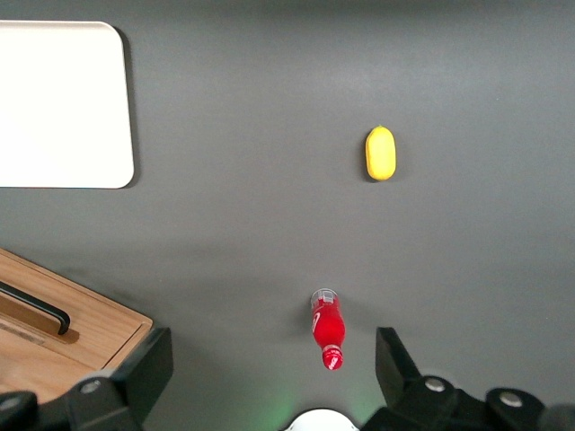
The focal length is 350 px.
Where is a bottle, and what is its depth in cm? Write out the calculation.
Position in the image: (329, 326)
Edge pixels: (312, 330), (344, 329)
Apparent size = √((344 − 312)² + (330 − 329)²) = 32 px
Physical size ≈ 5.0 cm
Depth = focal length × physical size / apparent size = 350 × 5.0 / 32 = 54.7 cm
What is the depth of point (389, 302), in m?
0.654
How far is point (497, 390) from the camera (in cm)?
9.4
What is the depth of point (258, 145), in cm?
59.0
